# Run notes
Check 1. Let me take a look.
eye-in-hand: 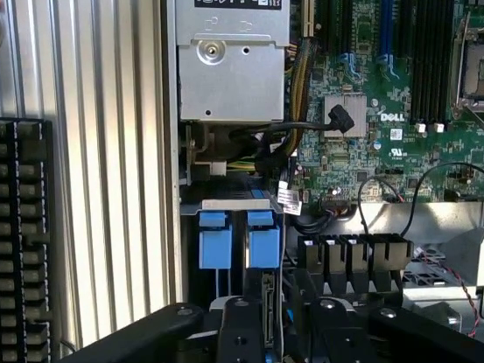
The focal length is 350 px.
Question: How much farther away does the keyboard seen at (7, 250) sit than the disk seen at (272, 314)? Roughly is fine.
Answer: Close to 10cm.

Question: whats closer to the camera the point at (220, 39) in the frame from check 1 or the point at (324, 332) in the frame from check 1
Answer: Closer: the point at (324, 332) in the frame from check 1

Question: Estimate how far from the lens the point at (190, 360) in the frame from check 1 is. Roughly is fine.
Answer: Looks like 10cm.

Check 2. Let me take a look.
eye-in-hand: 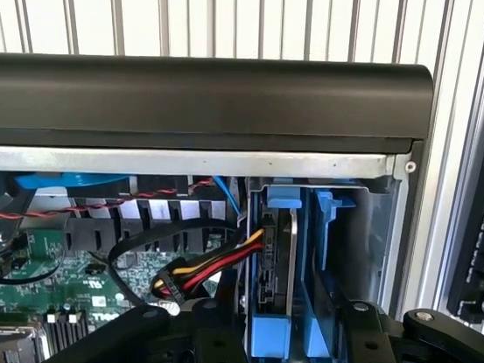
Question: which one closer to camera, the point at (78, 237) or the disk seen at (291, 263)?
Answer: The closer one is the disk seen at (291, 263).

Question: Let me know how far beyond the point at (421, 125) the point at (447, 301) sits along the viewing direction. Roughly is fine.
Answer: Just about 22cm.

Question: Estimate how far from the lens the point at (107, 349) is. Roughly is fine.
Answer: About 8cm from the camera.

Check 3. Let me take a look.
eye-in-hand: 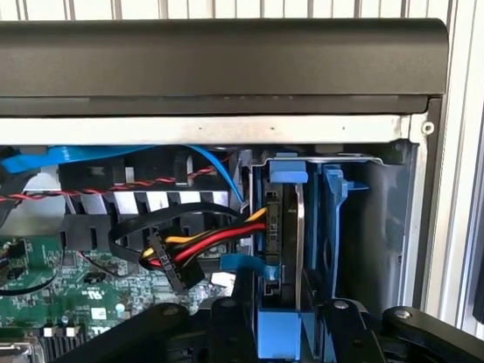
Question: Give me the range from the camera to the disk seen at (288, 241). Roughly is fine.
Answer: 17cm or so.

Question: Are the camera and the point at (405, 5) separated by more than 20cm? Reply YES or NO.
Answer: YES.

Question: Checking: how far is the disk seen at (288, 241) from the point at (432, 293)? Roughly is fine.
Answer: Close to 26cm.

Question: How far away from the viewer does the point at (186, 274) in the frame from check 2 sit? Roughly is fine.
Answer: Somewhere near 15cm.

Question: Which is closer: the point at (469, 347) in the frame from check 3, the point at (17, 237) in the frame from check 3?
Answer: The closer one is the point at (469, 347) in the frame from check 3.

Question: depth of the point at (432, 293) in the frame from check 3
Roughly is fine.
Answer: Somewhere near 34cm.

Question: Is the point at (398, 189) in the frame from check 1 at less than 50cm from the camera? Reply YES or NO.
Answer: YES.

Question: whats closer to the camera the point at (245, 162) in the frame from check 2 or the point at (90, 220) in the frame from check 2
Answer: The point at (245, 162) in the frame from check 2, it seems.

